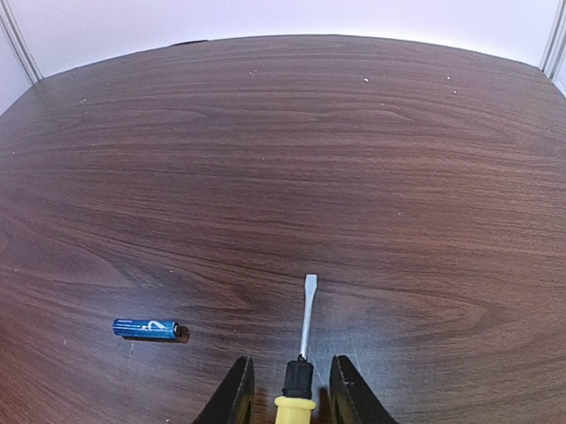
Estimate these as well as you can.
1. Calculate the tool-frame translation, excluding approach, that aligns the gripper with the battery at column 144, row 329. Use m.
0.084 metres left, 0.036 metres down
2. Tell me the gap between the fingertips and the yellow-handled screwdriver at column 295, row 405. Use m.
0.013 metres
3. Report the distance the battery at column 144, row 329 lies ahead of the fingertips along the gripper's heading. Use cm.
4.8 centimetres
